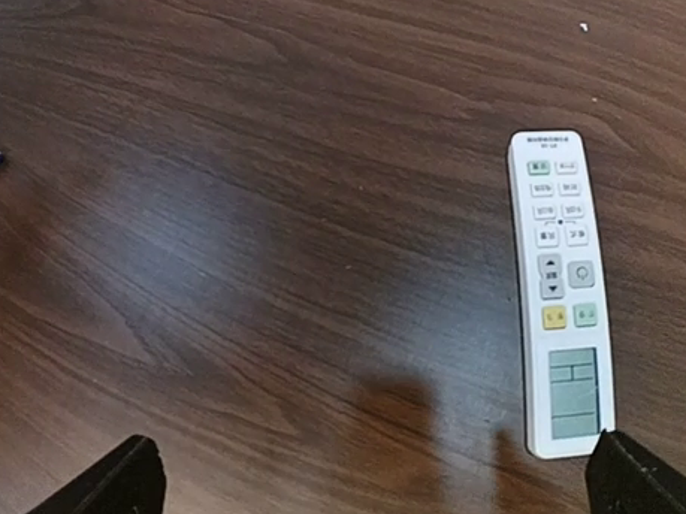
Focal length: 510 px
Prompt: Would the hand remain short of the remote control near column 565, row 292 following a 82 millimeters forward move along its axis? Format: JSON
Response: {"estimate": true}

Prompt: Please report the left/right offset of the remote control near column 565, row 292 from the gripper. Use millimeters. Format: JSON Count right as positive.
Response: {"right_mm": 82}

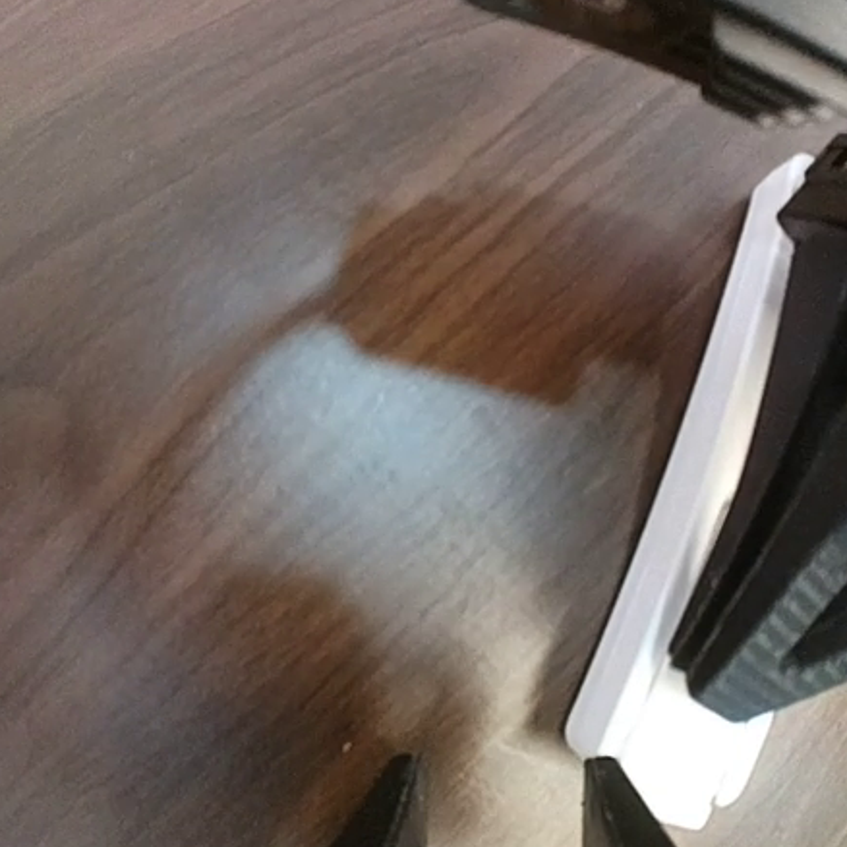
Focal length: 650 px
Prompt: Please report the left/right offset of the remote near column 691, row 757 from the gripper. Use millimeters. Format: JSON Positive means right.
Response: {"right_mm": 35}

